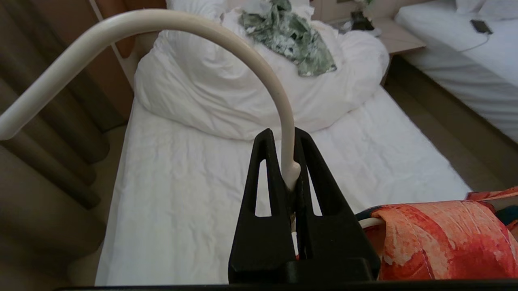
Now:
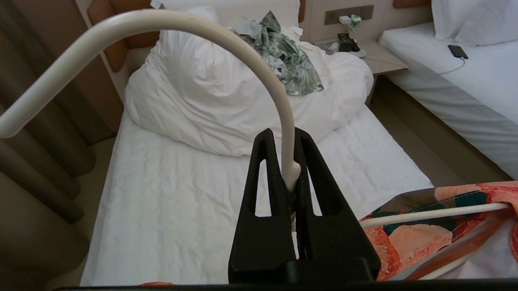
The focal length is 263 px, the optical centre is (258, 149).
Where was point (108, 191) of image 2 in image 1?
[121, 177]
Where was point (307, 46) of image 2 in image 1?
[319, 25]
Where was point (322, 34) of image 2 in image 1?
[334, 12]
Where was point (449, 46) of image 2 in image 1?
[471, 21]
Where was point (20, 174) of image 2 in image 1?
[38, 161]
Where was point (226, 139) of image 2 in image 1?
[237, 123]
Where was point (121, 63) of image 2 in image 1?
[129, 49]
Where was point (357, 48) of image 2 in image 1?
[372, 27]
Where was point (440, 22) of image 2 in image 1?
out of view
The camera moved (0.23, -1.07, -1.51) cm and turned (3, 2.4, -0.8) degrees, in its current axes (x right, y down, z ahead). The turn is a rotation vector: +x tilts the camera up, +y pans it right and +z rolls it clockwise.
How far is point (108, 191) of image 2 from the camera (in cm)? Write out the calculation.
Match in image 1: (121, 177)
Lens distortion: small
Corrected for the turn = (121, 177) rotated by (-3, -2.4, 0.8) degrees = (105, 190)
Disparity in x = 105 - 108 = -3 px, too small to triangulate
Depth: about 98.6 cm
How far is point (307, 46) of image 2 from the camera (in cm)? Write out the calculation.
Match in image 1: (319, 25)
Lens distortion: small
Corrected for the turn = (319, 25) rotated by (-3, -2.4, 0.8) degrees = (308, 43)
Disparity in y = 43 - 46 = -3 px, too small to triangulate
Depth: about 122.1 cm
